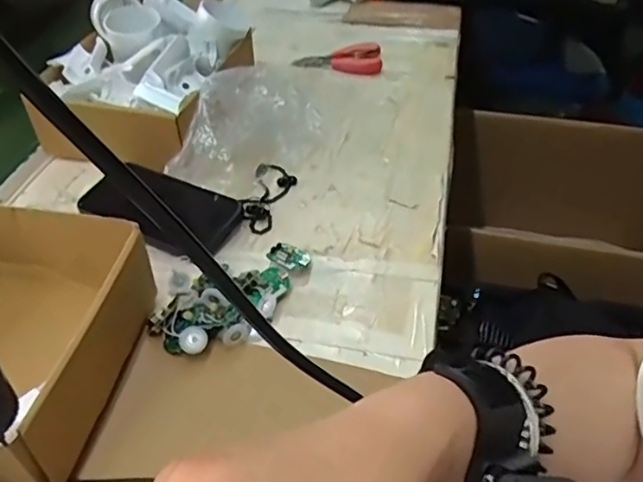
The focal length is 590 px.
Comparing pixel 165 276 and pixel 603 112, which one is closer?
pixel 165 276

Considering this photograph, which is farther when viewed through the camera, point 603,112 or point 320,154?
point 603,112

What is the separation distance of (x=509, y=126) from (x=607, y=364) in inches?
32.66

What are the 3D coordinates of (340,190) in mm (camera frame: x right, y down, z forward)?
(18, -49, 579)

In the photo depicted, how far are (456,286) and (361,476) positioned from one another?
27.11 inches

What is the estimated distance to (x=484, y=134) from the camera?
3.655 feet

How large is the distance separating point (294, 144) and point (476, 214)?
72.1 centimetres

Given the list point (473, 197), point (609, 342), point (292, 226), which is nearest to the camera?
point (609, 342)

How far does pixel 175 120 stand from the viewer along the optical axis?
561mm

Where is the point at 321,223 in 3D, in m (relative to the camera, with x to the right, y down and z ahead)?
(0.000, -0.016, 0.543)

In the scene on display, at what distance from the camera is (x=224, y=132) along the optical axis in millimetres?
579

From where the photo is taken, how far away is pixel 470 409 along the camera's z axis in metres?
0.23

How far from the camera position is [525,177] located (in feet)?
3.75

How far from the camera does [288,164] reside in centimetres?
60.4

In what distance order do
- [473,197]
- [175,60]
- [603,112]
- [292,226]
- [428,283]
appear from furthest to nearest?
1. [603,112]
2. [473,197]
3. [175,60]
4. [292,226]
5. [428,283]

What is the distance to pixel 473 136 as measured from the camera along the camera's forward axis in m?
1.12

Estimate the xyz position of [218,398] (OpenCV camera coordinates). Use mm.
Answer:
(-72, 109, 411)

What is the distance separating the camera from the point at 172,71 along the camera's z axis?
1.968 ft

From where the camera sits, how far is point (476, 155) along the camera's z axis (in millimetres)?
1151

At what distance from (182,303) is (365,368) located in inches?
6.00

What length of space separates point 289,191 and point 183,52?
19.2 cm

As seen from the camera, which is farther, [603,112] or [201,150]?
[603,112]

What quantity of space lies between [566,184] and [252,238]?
31.40 inches
